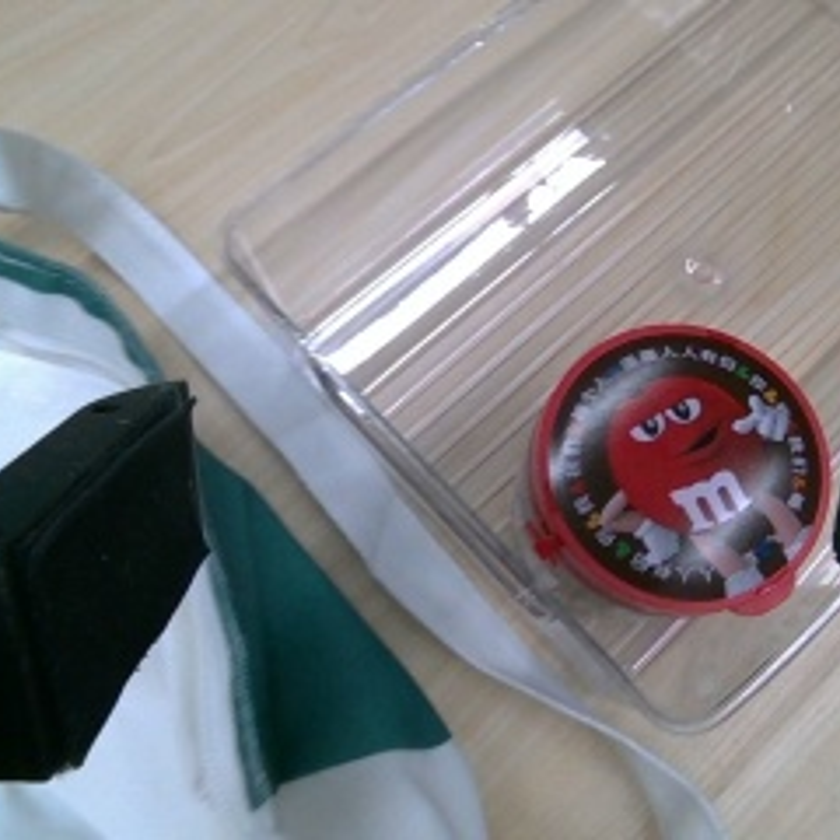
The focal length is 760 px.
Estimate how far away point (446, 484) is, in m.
0.241
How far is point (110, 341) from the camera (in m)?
0.181
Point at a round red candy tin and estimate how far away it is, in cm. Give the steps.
Position in the image: (680, 442)
Edge pixels: (533, 470), (827, 470)
Size in the image = 827 - 533 = 294 px
Real size ≈ 6.5 cm
Distance = focal length · real size / size in the image = 760 · 6.5 / 294 = 16.8 cm
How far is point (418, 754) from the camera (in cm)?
19.5
